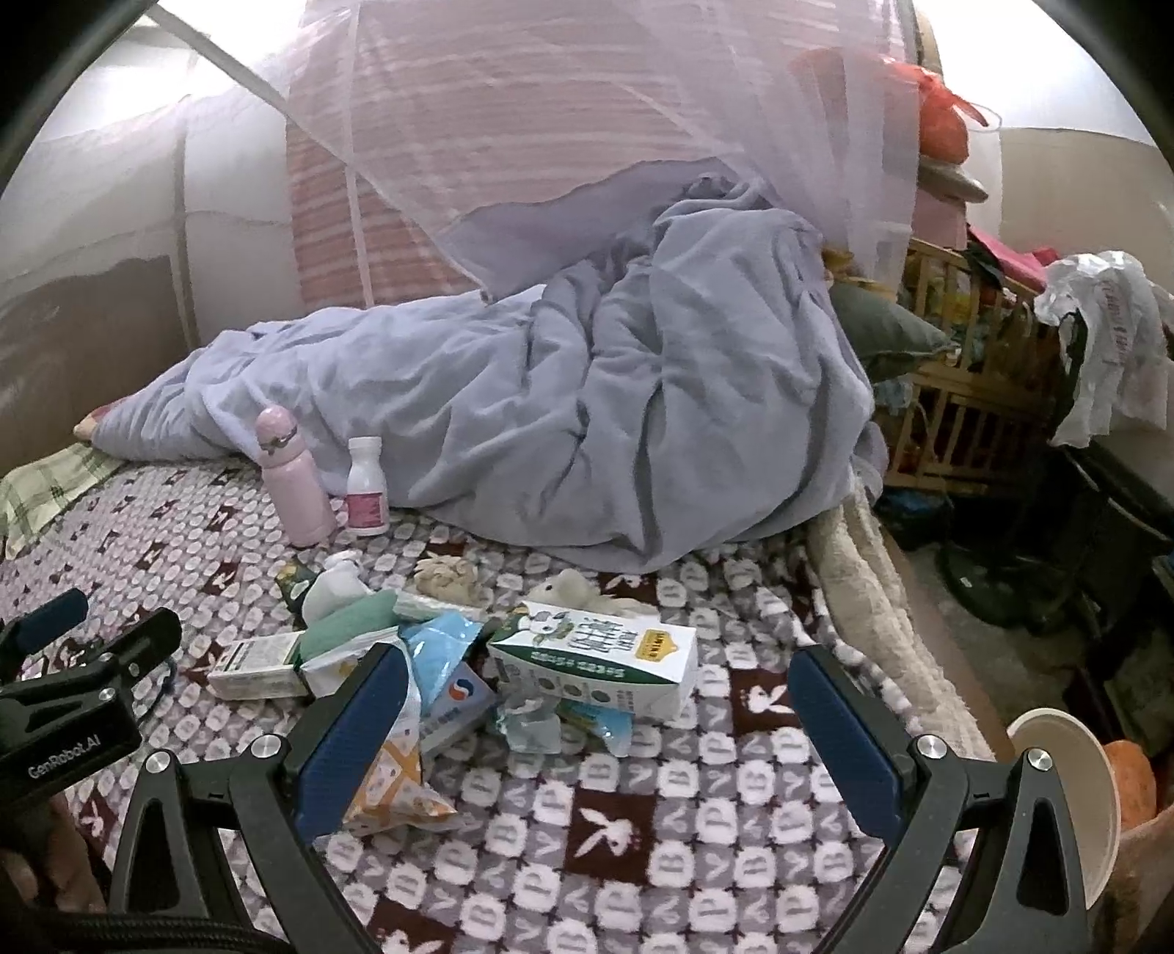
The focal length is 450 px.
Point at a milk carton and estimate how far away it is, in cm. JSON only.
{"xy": [599, 652], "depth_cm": 24.6}
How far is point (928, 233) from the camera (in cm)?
80.5
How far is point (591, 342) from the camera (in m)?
0.434
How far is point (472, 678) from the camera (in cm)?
29.9
